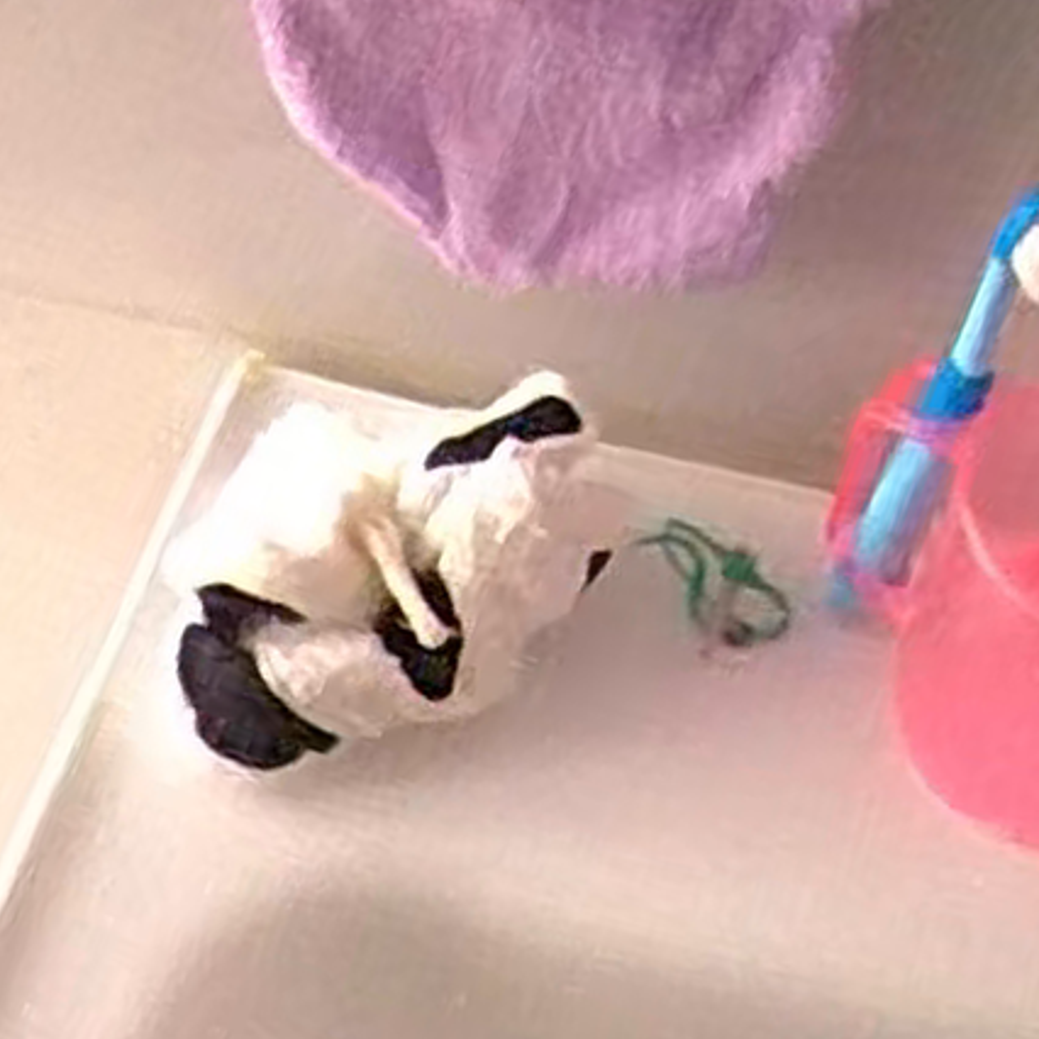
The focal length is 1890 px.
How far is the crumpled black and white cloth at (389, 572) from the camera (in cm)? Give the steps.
Endpoints: (167, 564), (608, 564)
True span ~ 10.9 cm
Apparent span = 608 - 167 = 441 px
Distance = focal length * true span / apparent span = 1890 * 10.9 / 441 = 46.7 cm
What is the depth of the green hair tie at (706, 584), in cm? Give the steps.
Endpoints: (672, 517), (761, 646)
True span ~ 4.1 cm
Apparent span = sqrt((761 - 672)**2 + (646 - 517)**2) = 157 px
Distance = focal length * true span / apparent span = 1890 * 4.1 / 157 = 49.4 cm
